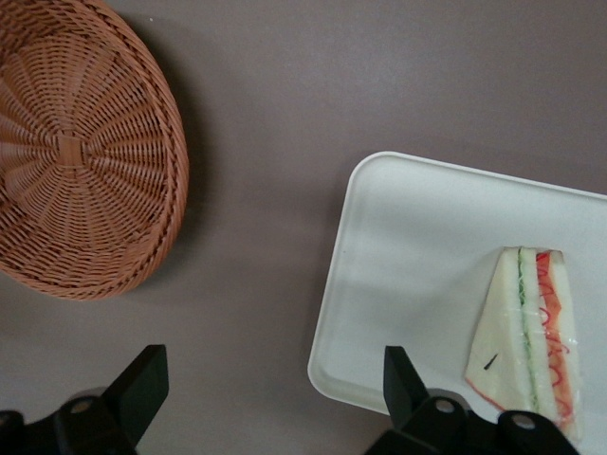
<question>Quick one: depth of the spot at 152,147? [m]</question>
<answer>0.354</answer>
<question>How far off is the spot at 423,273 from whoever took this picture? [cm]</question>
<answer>35.0</answer>
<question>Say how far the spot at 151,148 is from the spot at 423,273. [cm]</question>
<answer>28.7</answer>
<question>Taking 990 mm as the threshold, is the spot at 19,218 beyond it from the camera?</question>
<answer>Nope.</answer>
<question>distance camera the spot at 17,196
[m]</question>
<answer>0.405</answer>
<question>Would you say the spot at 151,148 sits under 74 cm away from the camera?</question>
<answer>Yep.</answer>
